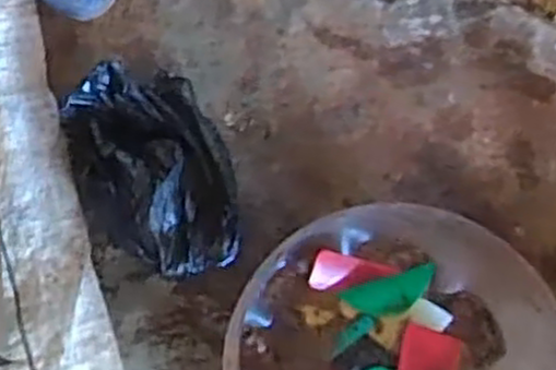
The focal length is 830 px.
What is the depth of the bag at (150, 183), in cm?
72.4
